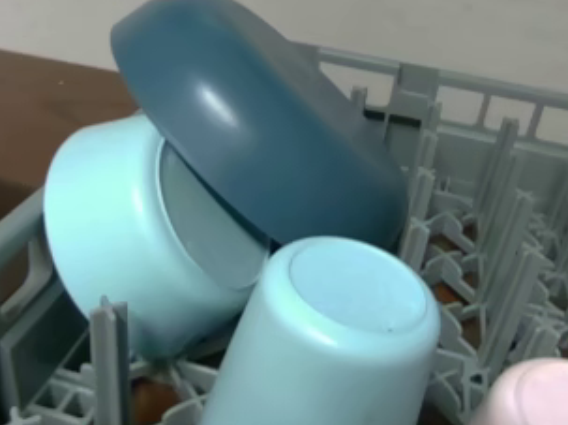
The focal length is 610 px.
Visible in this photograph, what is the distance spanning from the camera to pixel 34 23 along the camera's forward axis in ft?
2.107

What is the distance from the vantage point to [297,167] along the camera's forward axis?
0.259 meters

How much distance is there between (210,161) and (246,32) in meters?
0.081

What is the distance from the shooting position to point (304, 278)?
0.184 m

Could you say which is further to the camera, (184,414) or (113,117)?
(113,117)

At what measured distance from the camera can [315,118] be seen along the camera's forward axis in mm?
278

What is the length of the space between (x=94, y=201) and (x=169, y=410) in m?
0.100

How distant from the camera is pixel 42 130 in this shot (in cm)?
50.9

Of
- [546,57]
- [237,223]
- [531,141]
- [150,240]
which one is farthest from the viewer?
[546,57]

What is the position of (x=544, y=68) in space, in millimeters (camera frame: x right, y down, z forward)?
(237, -132, 547)

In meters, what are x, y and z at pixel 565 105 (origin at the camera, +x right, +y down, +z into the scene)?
(0.202, -0.077, 0.433)

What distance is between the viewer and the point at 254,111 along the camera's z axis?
10.04 inches

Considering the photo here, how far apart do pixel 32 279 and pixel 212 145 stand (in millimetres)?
90

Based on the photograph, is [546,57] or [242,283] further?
[546,57]

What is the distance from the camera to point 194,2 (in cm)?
28.7

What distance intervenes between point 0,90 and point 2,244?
404 mm

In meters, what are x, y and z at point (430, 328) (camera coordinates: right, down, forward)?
(0.043, 0.034, 0.179)

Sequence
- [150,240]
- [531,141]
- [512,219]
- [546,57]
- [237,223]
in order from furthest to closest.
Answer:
[546,57]
[531,141]
[512,219]
[237,223]
[150,240]

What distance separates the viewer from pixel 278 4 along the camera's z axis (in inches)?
22.51

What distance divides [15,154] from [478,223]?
13.85 inches

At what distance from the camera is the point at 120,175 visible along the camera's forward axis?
0.243 meters

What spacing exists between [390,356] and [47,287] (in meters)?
0.155

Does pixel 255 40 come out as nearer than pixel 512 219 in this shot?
Yes
